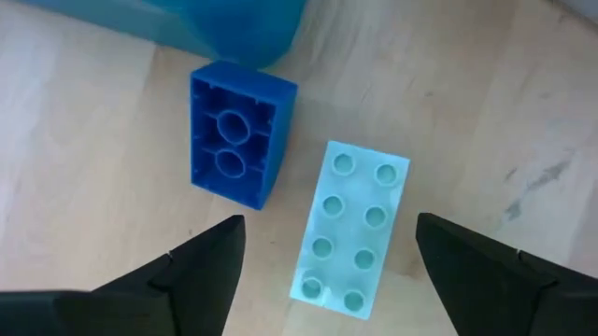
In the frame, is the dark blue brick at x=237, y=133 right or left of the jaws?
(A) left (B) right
(A)

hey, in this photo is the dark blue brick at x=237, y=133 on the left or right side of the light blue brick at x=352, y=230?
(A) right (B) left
(B)

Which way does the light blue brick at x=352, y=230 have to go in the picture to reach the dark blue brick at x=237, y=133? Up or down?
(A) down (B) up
(B)

